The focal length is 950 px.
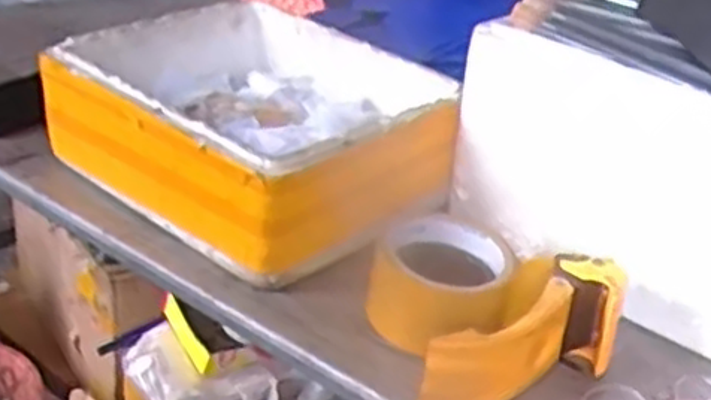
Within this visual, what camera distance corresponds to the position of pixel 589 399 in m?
0.568

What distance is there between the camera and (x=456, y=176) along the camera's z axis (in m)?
0.774

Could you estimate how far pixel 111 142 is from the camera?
2.424 ft

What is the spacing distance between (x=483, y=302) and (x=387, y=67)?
25.6cm

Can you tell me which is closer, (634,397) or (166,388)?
(634,397)

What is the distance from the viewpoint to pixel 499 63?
2.348 ft

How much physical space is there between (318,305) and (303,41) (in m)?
0.283

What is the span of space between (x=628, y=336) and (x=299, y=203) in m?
0.243

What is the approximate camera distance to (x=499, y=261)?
0.661 m

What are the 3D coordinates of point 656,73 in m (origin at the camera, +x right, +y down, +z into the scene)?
(0.212, -0.089, 0.662)

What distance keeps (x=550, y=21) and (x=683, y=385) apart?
26.4 centimetres

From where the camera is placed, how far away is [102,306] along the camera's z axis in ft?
4.472

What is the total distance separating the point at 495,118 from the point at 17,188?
15.33 inches

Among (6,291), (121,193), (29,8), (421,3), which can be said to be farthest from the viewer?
(6,291)

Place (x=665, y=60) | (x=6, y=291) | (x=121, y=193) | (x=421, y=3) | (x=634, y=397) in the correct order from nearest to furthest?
1. (x=634, y=397)
2. (x=665, y=60)
3. (x=121, y=193)
4. (x=421, y=3)
5. (x=6, y=291)

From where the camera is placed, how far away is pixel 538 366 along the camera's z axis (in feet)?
1.974

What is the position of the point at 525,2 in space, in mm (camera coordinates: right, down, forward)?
(119, -139, 663)

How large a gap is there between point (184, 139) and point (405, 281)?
0.601ft

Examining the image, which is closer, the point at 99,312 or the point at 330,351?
the point at 330,351

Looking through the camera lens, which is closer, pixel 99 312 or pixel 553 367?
pixel 553 367

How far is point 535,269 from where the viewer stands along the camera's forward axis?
2.072 ft

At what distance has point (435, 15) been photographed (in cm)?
94.1

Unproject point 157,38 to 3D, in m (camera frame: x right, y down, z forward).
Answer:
(-0.167, -0.137, 0.811)
